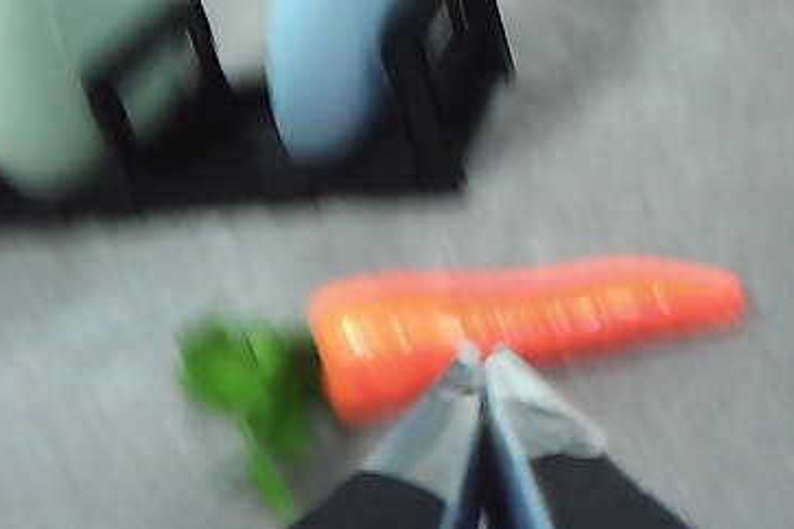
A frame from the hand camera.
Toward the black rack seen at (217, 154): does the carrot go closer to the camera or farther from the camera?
farther

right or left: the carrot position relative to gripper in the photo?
left

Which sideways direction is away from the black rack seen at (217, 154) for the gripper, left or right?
right

